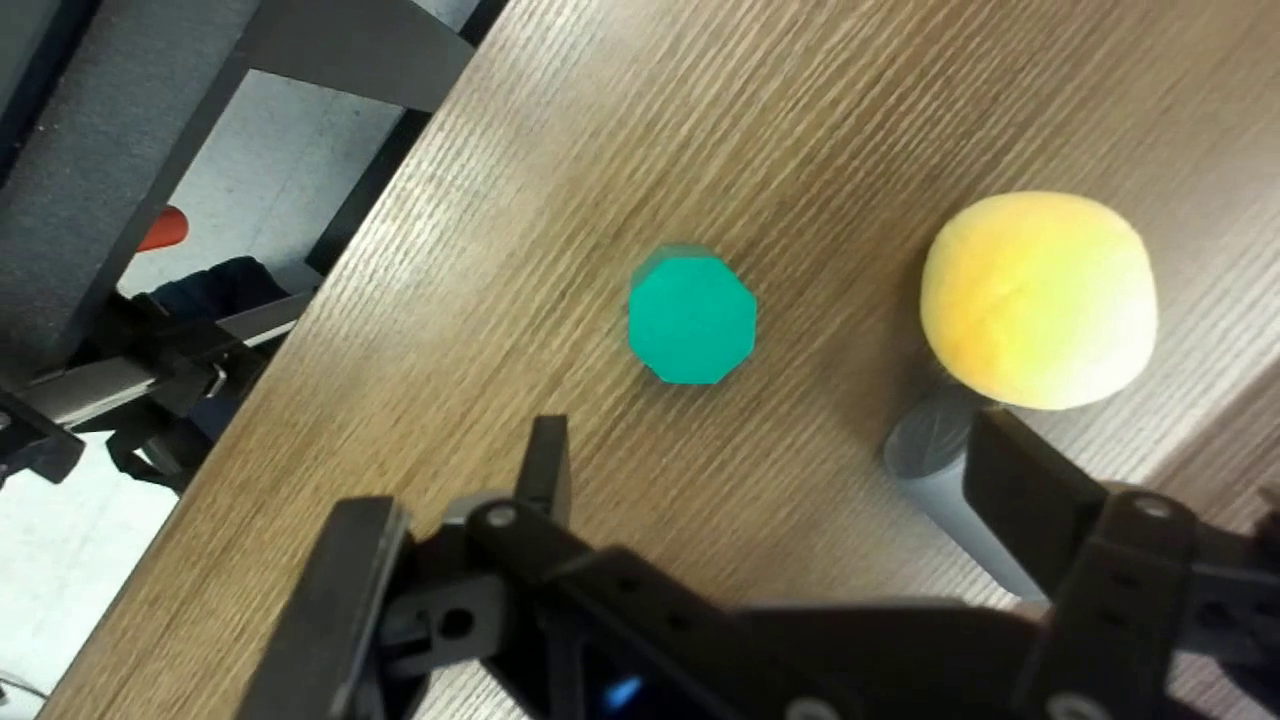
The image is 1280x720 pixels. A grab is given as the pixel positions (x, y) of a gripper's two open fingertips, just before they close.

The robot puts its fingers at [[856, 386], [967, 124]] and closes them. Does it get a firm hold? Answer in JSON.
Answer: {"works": false, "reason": "slips"}

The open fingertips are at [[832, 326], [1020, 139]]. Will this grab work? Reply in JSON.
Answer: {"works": false, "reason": "slips"}

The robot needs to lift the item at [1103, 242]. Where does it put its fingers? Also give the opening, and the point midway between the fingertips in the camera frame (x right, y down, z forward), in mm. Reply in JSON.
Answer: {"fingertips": [[962, 419], [1077, 160]], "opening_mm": 81, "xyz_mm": [111, -20, 218]}

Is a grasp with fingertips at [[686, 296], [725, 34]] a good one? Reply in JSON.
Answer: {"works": false, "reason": "finger_hits_object"}

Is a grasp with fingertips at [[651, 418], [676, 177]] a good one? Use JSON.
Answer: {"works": true}

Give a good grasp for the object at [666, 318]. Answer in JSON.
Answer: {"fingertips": [[597, 333], [773, 276]]}

